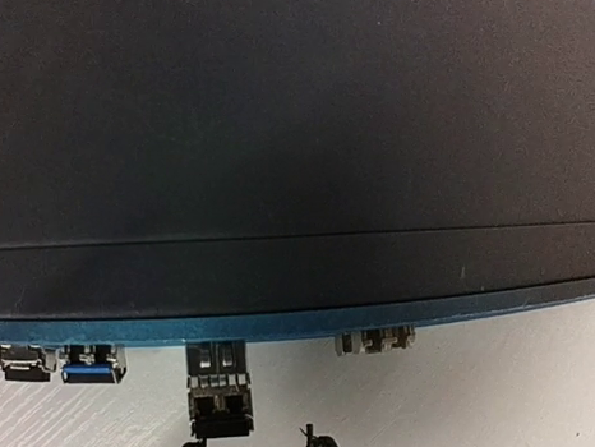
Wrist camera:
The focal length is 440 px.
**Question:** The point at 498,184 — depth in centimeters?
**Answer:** Roughly 10.7 centimetres

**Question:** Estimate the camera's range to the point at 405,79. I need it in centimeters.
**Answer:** Roughly 11.4 centimetres

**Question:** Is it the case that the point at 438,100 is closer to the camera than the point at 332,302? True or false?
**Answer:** False

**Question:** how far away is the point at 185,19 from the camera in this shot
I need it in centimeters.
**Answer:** Roughly 11.0 centimetres

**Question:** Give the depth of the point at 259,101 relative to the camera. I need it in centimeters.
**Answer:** Roughly 10.4 centimetres

